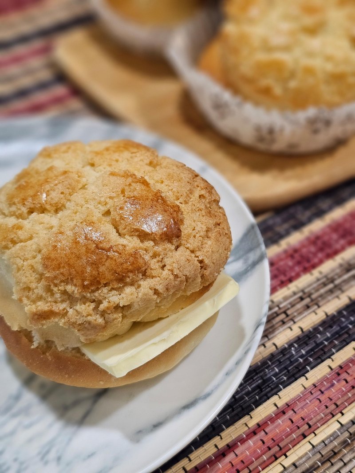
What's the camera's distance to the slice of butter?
9.4 in
